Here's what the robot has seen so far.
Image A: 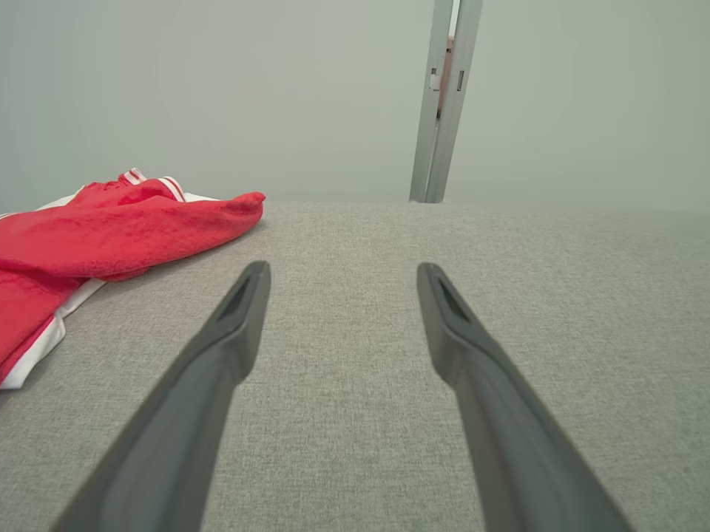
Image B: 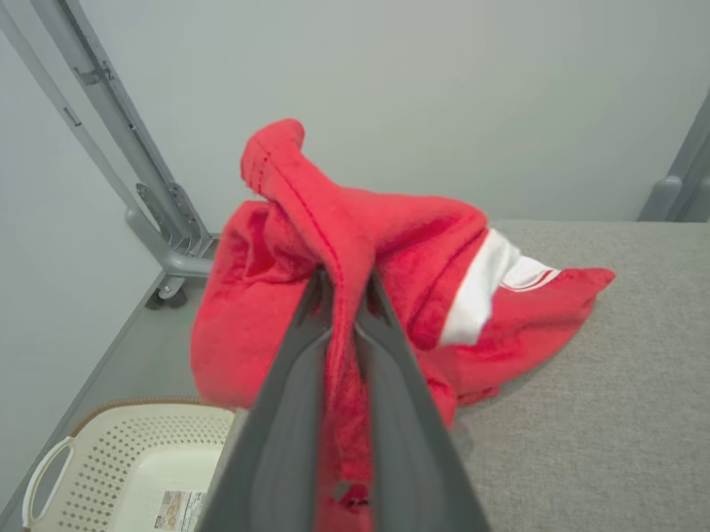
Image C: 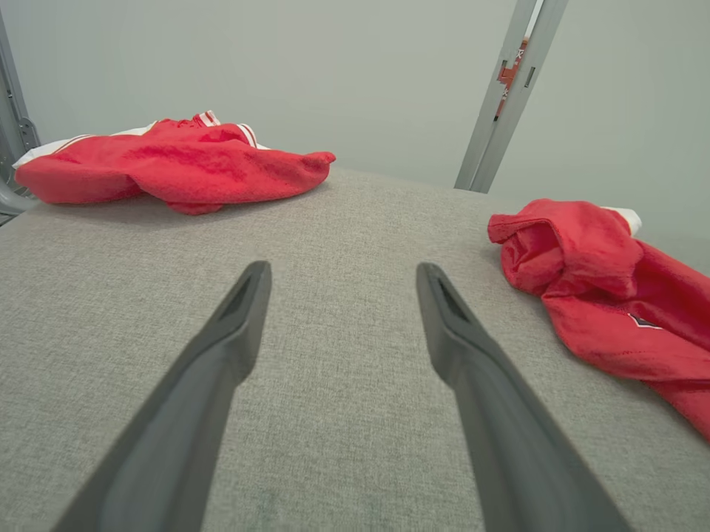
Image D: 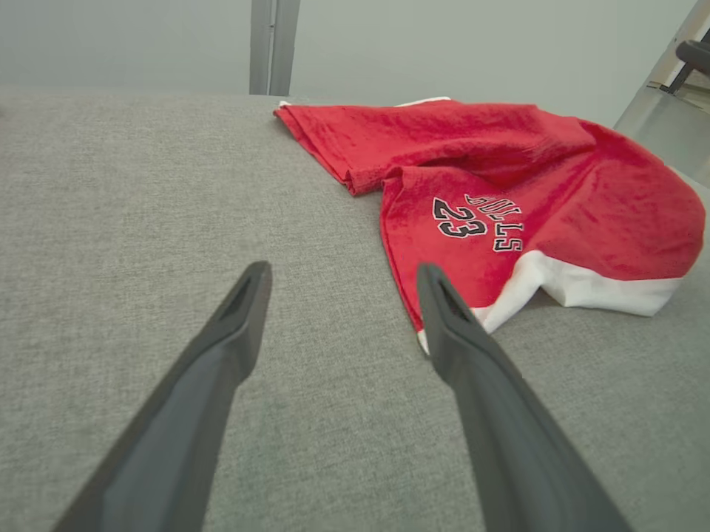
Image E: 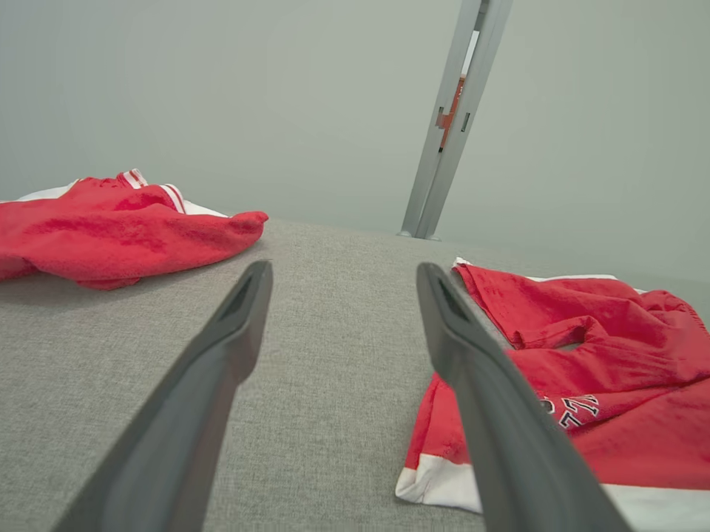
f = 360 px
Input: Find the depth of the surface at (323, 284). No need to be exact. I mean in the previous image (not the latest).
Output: 7 inches.
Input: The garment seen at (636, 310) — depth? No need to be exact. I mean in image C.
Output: 11 inches.
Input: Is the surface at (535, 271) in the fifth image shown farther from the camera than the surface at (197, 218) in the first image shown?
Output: Yes.
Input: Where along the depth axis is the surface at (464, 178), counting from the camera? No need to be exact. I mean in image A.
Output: 30 inches.
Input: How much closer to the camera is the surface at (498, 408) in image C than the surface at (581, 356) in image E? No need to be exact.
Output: 8 inches.
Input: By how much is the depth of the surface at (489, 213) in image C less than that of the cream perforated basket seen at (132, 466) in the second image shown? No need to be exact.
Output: 7 inches.
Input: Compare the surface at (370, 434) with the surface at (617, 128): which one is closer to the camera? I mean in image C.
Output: The surface at (370, 434).
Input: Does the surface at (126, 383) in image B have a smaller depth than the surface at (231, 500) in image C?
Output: No.
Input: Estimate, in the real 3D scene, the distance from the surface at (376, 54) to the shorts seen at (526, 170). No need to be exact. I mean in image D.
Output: 21 inches.
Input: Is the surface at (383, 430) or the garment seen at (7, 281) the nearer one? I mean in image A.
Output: The surface at (383, 430).
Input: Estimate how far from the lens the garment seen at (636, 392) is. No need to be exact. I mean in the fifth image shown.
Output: 10 inches.
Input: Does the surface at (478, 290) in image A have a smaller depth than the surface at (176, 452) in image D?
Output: No.
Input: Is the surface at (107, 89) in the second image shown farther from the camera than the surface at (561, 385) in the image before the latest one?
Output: Yes.
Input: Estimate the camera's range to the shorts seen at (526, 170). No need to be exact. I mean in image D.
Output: 11 inches.
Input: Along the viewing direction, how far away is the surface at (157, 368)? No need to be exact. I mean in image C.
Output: 8 inches.
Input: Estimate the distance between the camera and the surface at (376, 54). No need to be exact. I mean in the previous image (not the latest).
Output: 27 inches.
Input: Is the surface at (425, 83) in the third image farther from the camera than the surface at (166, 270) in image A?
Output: Yes.
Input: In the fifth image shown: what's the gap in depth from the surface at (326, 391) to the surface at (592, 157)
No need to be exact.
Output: 19 inches.
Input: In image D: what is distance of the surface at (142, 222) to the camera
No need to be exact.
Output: 7 inches.
